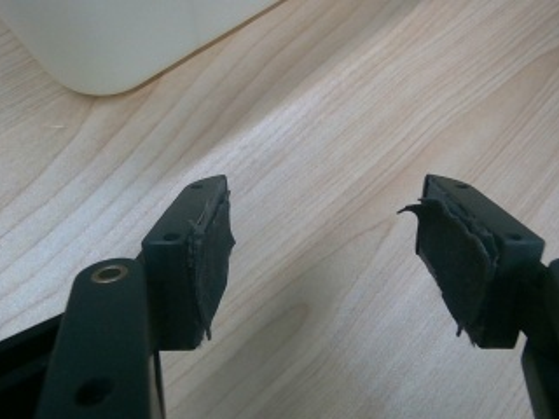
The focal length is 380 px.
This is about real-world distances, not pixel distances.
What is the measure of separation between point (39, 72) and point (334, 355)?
170mm

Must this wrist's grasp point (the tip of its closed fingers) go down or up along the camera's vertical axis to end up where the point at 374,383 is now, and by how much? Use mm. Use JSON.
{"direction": "down", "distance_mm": 54}

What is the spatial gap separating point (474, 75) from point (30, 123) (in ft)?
0.660

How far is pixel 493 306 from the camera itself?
0.064 meters

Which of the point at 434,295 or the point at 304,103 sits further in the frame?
the point at 304,103

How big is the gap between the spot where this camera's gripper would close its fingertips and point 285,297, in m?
0.040

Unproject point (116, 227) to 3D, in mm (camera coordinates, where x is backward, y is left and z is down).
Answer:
(-147, 62, 7)

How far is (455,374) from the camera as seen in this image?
0.439 ft

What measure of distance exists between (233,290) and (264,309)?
14 millimetres

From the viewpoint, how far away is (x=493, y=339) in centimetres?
6.6

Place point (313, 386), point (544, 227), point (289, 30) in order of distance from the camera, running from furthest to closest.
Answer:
point (289, 30), point (544, 227), point (313, 386)

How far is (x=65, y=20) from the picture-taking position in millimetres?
124

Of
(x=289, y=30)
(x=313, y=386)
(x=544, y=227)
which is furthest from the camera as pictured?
(x=289, y=30)

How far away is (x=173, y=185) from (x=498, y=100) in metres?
0.155

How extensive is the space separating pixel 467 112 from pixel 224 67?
115 millimetres

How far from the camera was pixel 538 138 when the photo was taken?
0.170 metres

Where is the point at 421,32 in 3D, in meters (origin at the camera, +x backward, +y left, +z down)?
(-0.188, -0.072, -0.090)

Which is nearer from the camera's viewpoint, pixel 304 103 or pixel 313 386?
pixel 313 386

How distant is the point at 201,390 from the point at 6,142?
4.91 inches

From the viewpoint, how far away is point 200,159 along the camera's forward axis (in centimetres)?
15.8

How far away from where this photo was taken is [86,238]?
145 millimetres

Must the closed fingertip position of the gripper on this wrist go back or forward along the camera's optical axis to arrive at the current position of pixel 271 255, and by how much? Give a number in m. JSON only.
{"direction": "forward", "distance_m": 0.033}

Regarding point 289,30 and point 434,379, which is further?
point 289,30

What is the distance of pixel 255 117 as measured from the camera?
16.6cm

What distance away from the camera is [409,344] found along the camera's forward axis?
0.137m

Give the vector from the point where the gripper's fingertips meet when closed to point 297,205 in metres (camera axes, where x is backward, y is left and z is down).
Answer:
(-0.041, 0.008, -0.009)

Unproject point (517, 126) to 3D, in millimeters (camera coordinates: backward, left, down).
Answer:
(-172, -112, -39)
